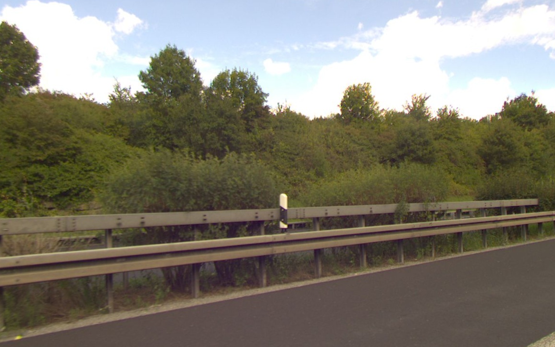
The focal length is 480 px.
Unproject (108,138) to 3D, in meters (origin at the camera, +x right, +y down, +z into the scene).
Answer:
(-12.31, -2.48, 34.56)

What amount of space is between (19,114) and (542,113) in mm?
78508

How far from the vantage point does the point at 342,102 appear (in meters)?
53.7

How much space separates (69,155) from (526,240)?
27.6m

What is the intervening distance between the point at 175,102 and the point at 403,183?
95.4 ft

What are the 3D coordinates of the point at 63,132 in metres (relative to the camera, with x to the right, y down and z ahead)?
(-14.15, -2.62, 31.33)

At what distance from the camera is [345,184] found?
9975 mm

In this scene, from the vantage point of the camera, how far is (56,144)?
30.2 metres

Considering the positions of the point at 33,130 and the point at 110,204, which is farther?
the point at 33,130

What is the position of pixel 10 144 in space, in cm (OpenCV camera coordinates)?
(-1641, -170, 2908)

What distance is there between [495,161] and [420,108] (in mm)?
11144

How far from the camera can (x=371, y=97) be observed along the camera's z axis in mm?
54573

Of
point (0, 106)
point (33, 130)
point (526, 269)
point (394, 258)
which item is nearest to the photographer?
point (526, 269)

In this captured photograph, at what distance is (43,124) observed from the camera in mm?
29683

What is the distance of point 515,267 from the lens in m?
8.74

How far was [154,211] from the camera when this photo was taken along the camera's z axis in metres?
6.56

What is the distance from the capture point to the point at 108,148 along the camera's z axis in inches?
1312

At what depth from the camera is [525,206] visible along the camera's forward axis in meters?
15.2

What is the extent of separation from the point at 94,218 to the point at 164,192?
109cm

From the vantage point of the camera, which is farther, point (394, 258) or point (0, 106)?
point (0, 106)

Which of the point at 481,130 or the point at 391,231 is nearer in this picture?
the point at 391,231

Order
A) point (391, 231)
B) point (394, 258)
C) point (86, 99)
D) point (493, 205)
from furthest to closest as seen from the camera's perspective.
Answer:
1. point (86, 99)
2. point (493, 205)
3. point (394, 258)
4. point (391, 231)

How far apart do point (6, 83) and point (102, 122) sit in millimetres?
7196
